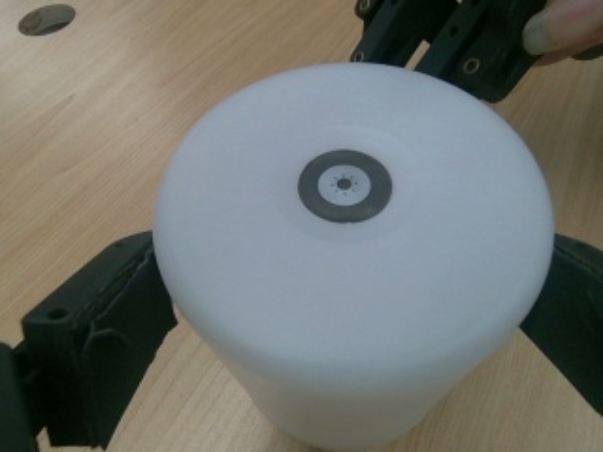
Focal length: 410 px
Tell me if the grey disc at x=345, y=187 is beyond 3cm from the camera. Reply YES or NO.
YES
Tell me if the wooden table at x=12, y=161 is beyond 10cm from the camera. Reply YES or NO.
YES
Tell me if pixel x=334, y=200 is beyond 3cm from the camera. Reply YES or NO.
YES
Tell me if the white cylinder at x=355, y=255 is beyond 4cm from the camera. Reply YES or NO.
YES
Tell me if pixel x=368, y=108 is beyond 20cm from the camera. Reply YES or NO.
NO
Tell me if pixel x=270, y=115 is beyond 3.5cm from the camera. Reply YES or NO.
YES
